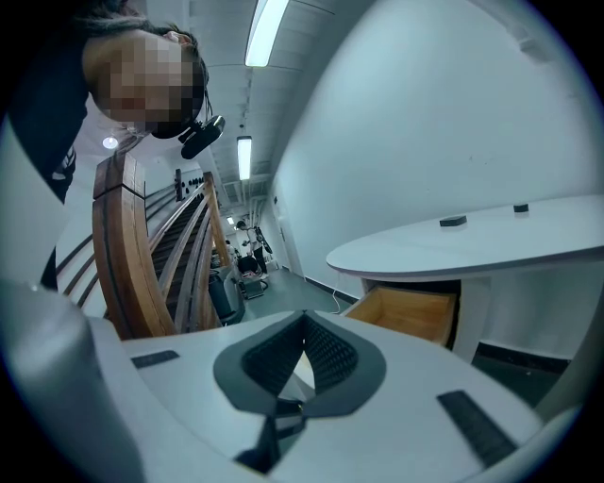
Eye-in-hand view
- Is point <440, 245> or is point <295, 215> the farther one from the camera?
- point <295, 215>
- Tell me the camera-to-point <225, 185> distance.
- around 293 centimetres
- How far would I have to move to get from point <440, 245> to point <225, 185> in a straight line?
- around 370 centimetres
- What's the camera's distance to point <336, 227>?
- around 139 centimetres
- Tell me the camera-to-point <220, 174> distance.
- around 273 centimetres
